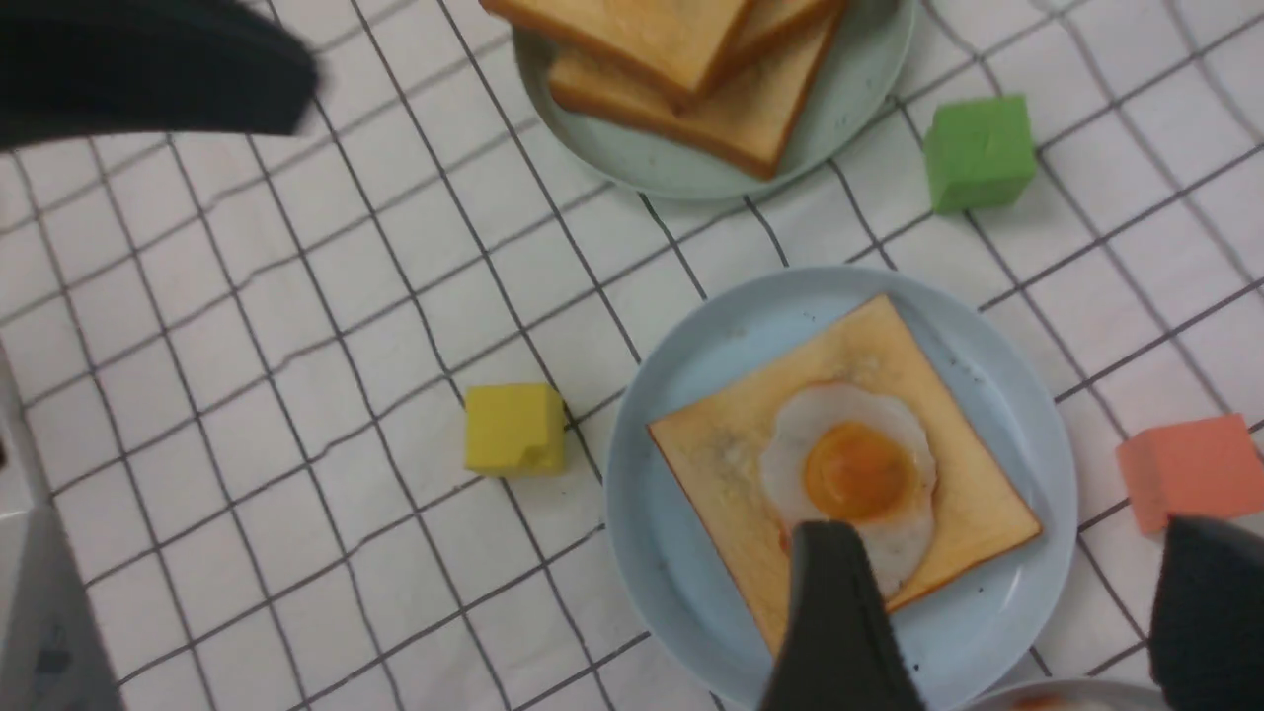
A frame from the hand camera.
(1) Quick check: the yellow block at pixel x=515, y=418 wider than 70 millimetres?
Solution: no
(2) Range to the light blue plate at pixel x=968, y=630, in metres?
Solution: 0.36 metres
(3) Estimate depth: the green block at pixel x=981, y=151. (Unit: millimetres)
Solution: 375 millimetres
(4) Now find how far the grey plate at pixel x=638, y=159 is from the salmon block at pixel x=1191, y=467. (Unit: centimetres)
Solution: 27 centimetres
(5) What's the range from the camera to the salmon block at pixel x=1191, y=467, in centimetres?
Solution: 33 centimetres
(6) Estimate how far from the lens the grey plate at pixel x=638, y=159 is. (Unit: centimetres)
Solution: 43 centimetres
